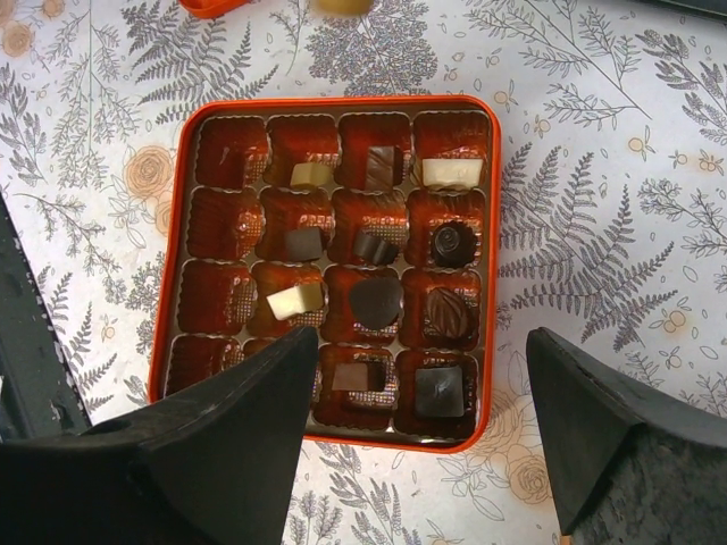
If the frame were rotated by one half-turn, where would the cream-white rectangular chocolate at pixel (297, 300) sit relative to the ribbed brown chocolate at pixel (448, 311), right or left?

Right.

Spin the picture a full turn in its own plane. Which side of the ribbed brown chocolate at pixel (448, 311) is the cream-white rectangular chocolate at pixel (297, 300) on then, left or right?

Left.

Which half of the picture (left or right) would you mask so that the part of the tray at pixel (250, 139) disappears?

Left.

